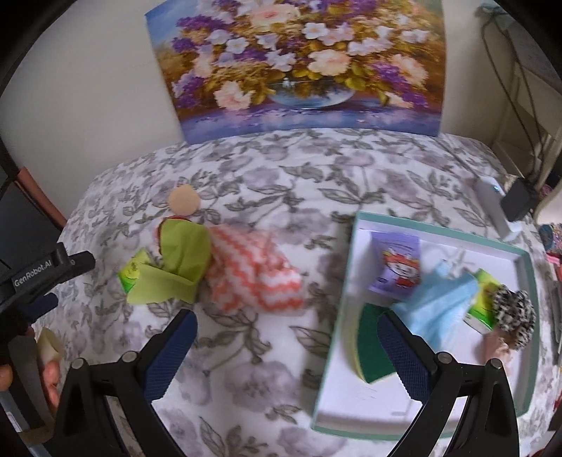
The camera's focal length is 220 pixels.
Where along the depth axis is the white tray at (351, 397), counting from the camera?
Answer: 16.2 centimeters
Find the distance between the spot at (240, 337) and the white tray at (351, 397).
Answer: 13.1 centimeters
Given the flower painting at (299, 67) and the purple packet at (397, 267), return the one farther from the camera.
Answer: the flower painting
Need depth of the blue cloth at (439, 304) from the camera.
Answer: 13.0 centimeters
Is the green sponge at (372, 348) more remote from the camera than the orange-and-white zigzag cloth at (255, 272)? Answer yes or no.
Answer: no
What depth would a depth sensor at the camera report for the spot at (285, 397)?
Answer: 17.5 centimeters
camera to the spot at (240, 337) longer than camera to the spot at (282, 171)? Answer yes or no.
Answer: no
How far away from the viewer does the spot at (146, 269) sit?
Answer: 23.2 centimeters
